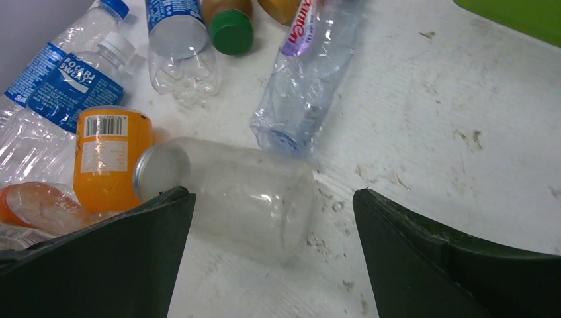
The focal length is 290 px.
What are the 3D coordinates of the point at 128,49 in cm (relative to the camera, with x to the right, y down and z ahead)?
(-16.9, -12.3, 32.1)

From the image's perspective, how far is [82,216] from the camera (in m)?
0.260

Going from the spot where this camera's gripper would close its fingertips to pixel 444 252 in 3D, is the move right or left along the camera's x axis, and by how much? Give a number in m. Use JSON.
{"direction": "right", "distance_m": 0.045}

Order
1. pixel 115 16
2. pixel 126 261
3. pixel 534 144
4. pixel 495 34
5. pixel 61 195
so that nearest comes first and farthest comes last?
pixel 126 261 → pixel 534 144 → pixel 495 34 → pixel 61 195 → pixel 115 16

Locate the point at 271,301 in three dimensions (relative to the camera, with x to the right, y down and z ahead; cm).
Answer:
(-0.5, 10.8, 21.5)

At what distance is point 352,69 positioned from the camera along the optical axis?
249 millimetres

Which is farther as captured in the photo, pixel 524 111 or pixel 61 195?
pixel 61 195

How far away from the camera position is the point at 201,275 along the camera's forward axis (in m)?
0.240

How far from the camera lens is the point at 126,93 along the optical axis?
0.339 m

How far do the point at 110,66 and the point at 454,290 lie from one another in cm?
35.8

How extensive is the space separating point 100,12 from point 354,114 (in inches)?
13.21

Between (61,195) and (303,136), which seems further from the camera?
(61,195)

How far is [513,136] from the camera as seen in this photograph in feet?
0.636

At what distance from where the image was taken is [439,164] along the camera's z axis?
0.204 meters

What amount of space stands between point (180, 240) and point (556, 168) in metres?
0.230

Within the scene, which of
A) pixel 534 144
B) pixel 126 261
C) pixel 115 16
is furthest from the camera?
pixel 115 16

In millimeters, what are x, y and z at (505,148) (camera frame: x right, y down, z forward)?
(155, -7, 193)

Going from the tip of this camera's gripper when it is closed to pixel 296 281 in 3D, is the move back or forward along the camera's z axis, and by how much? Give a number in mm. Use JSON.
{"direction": "forward", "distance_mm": 64}

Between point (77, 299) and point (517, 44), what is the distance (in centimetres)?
29.1

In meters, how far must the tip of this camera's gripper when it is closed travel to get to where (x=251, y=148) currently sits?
0.115

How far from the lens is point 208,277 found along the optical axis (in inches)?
9.34

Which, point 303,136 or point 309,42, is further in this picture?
point 309,42

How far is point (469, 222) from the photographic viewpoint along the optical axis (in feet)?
0.616

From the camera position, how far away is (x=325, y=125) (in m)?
0.243

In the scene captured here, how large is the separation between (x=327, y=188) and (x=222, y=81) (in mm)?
156

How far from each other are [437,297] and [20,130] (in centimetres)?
40.1

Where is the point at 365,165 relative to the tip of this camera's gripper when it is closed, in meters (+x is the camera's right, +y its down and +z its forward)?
(0.070, -0.013, 0.072)
